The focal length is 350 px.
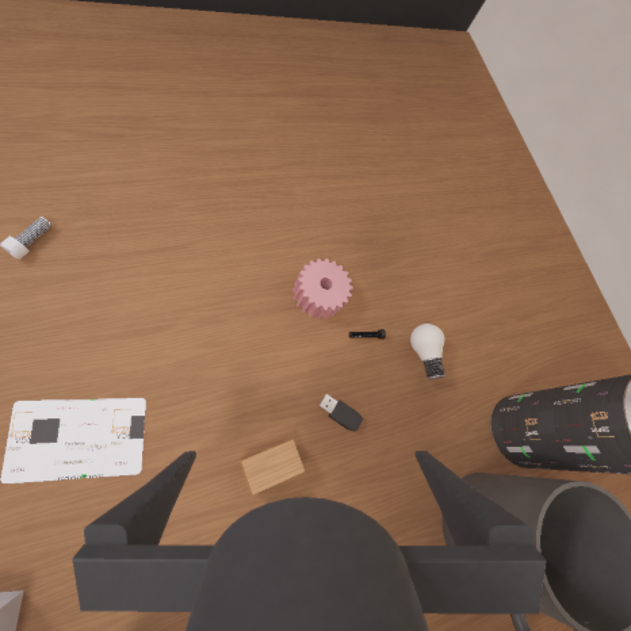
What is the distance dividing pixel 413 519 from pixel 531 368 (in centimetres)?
19.9

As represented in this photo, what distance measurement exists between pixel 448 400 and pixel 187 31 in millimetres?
476

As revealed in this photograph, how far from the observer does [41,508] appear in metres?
0.216

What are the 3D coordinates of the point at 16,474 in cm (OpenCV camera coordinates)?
(-19.9, 10.7, 21.8)

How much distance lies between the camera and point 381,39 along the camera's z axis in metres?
0.492

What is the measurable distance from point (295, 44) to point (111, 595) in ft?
1.752

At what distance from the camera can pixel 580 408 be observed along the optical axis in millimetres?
255

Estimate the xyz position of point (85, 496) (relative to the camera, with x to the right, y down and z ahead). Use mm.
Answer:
(-157, 124, 225)

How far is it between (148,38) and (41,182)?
206 mm

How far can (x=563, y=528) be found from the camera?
27.6cm

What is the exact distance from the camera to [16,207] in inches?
11.07

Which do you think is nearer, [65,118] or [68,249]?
[68,249]

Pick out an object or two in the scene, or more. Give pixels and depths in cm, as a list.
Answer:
- mug (577, 565): 25.8 cm
- block (271, 466): 24.5 cm
- card (75, 439): 23.4 cm
- plug (341, 413): 28.9 cm
- bulb (429, 348): 31.6 cm
- bolt (366, 335): 32.2 cm

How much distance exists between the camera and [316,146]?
1.296ft

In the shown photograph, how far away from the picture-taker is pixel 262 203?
34.9cm

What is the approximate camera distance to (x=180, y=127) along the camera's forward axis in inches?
13.95
